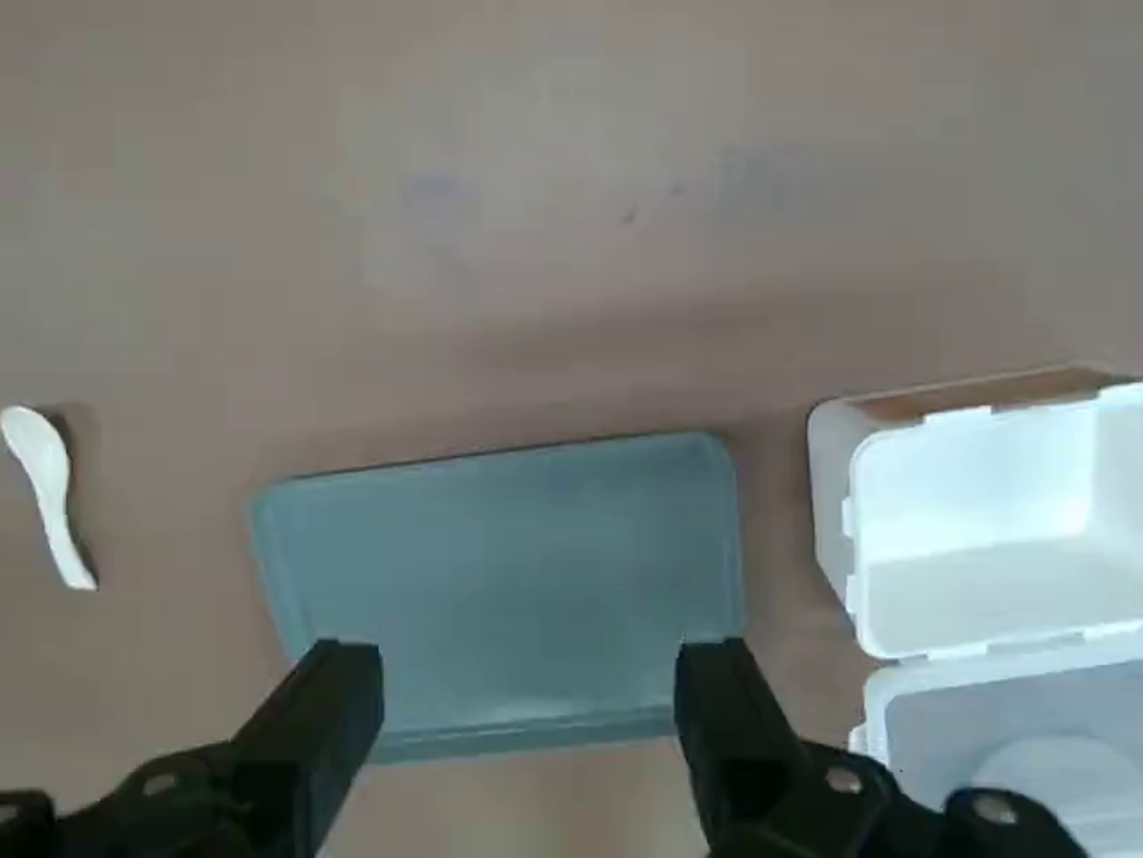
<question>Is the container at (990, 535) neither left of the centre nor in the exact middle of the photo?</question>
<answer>yes</answer>
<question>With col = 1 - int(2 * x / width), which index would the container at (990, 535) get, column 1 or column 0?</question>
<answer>column 0</answer>
